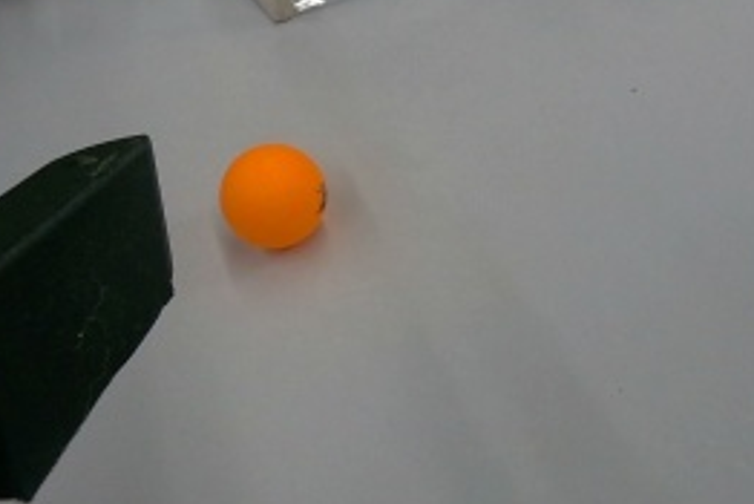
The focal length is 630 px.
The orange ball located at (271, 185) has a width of 3.8 cm.
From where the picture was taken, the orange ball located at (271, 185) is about 22.8 cm away.
